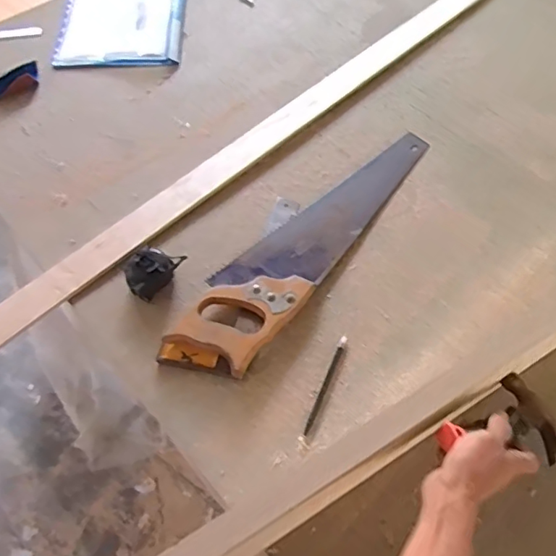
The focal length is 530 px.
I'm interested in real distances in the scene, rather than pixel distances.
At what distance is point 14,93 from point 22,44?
0.148m

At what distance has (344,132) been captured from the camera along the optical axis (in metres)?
0.895

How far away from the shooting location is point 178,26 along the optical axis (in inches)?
41.19

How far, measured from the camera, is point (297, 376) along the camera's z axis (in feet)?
2.284

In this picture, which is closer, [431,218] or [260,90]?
[431,218]

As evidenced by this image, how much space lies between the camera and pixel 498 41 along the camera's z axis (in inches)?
39.25

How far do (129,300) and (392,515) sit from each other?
0.435 meters

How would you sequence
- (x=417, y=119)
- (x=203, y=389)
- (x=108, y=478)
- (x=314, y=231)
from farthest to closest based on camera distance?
(x=108, y=478) → (x=417, y=119) → (x=314, y=231) → (x=203, y=389)

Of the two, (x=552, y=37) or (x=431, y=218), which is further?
(x=552, y=37)

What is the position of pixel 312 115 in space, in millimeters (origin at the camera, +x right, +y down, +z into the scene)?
(62, -287, 915)

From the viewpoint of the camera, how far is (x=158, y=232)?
2.671 feet

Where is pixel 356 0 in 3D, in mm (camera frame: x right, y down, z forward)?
(169, -598, 1095)

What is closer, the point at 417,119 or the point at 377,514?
the point at 377,514

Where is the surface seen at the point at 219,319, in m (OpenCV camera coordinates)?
(-0.077, 0.055, 0.732)

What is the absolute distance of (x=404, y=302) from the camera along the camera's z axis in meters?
0.744

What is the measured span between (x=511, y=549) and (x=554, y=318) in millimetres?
260

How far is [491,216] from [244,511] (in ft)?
1.853

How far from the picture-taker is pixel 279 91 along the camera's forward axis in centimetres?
96.7

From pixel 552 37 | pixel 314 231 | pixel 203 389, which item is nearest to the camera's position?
pixel 203 389

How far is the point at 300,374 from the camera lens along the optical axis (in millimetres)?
697

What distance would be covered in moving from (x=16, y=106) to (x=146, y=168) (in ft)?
0.894

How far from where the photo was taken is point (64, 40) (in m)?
1.015

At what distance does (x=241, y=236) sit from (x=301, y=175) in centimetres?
14.5
